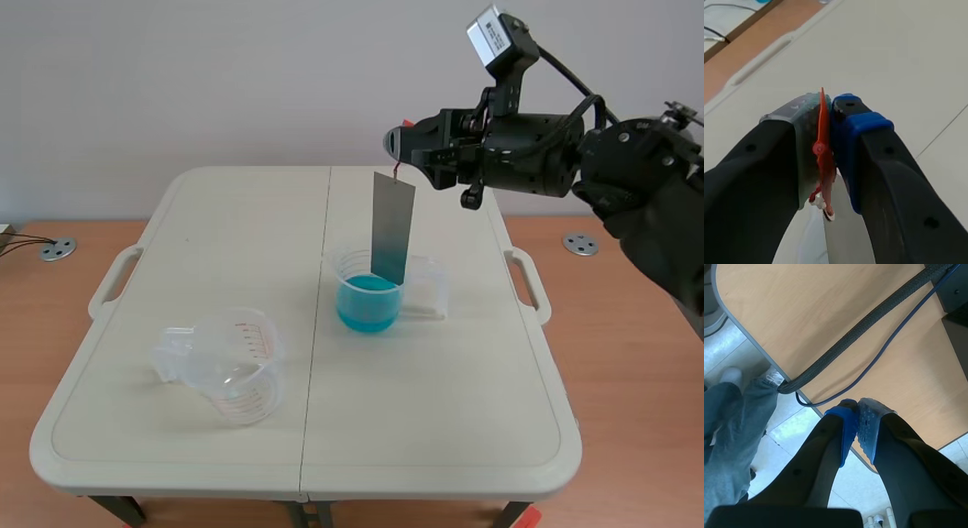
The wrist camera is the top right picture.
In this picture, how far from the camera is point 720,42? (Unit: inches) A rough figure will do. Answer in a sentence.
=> From the viewpoint of this photo, point 720,42 is 38 in away.
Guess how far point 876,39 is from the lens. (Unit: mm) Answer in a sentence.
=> In camera coordinates, point 876,39 has a depth of 443 mm.
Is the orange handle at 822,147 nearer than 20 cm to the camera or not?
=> Yep.
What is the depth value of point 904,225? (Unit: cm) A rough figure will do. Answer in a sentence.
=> In this image, the depth of point 904,225 is roughly 7 cm.
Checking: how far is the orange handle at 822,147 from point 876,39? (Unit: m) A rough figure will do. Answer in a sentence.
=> distance from the orange handle at 822,147 to point 876,39 is roughly 0.35 m
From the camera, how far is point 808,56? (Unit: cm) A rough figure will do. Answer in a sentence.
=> The z-distance from the camera to point 808,56 is 47 cm.
